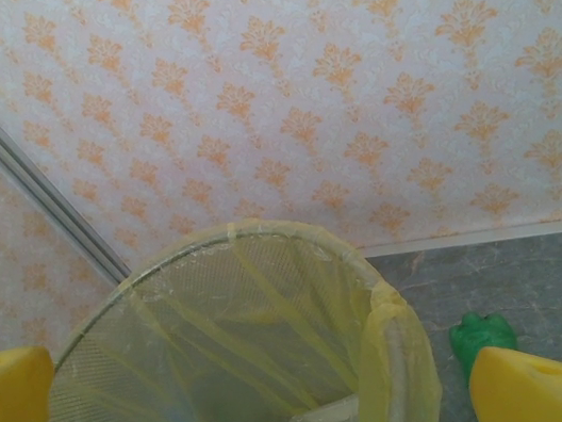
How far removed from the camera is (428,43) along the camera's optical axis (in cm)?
46.5

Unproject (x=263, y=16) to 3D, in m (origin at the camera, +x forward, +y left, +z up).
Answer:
(0.480, 0.021, 0.225)

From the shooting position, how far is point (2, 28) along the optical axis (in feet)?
1.817

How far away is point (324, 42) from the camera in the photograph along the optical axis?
486mm

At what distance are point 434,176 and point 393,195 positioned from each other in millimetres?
64

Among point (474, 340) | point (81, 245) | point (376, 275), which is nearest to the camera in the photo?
point (376, 275)

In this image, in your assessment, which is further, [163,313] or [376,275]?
[163,313]

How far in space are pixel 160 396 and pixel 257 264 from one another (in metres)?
0.146

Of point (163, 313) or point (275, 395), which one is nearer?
point (163, 313)

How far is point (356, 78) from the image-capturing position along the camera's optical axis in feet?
1.667

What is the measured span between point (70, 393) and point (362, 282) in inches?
9.17

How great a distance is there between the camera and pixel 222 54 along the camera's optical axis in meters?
0.521

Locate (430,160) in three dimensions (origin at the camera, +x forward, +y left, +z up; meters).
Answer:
(0.561, -0.198, 0.067)

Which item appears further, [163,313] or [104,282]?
[104,282]

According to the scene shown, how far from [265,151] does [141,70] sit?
0.672 feet

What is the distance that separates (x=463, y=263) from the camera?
0.566 metres

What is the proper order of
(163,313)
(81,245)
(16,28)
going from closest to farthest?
(163,313)
(16,28)
(81,245)

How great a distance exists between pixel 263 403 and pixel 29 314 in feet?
1.615

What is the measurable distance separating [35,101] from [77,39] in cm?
15.0

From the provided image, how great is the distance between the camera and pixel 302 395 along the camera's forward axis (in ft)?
1.415

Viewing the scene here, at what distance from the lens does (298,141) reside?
23.00 inches

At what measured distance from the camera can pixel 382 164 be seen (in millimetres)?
580

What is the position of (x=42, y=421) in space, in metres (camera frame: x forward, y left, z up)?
(0.088, 0.052, -0.046)
